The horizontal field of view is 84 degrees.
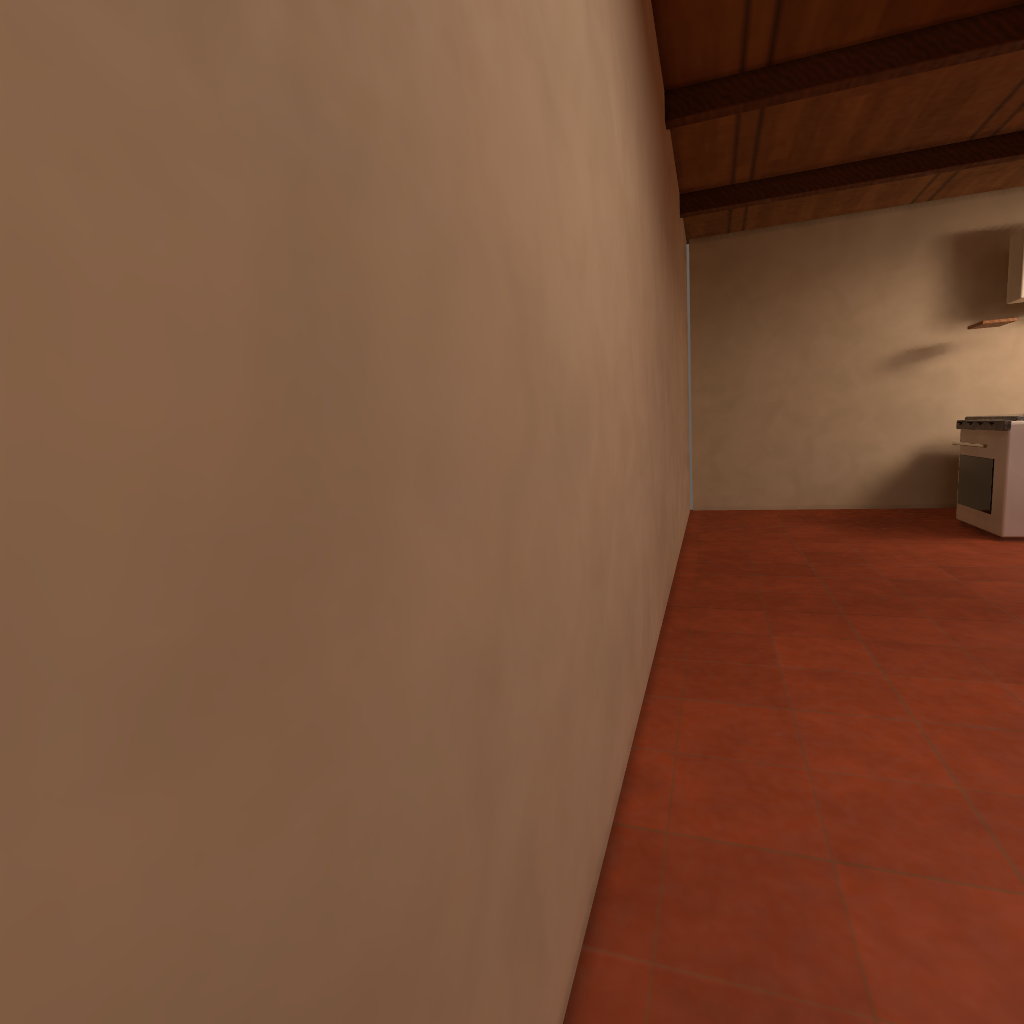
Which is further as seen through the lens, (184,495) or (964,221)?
(964,221)

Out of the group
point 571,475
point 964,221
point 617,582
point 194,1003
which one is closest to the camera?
point 194,1003

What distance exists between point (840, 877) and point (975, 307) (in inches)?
252.73

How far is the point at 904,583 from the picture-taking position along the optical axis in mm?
3464

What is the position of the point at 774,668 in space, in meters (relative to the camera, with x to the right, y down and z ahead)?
(1.103, 0.657, 2.400)

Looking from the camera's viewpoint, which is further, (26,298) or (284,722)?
(284,722)

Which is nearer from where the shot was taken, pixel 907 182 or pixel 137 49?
pixel 137 49

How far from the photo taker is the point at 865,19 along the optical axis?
9.698ft

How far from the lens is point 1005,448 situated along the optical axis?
14.188 ft

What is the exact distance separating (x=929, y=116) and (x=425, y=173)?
16.911ft

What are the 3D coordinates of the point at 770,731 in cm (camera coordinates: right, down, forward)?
(86.9, 73.8, 192.2)

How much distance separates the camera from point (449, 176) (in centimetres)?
60.5

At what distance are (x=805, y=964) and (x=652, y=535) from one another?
65.81 inches

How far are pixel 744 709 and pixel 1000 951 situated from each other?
3.239 feet

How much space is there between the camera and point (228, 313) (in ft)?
1.072

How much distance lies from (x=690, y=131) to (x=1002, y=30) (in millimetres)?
1665

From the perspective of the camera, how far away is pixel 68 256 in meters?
0.246

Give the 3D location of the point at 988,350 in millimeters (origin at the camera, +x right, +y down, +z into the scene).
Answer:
(4699, -1593, 5634)

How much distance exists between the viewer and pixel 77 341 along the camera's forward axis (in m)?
0.249

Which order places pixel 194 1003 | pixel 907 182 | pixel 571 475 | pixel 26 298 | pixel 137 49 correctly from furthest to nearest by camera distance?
1. pixel 907 182
2. pixel 571 475
3. pixel 194 1003
4. pixel 137 49
5. pixel 26 298

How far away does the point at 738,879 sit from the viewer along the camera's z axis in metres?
1.312

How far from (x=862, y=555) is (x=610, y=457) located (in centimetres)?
354.8

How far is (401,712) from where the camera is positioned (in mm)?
503
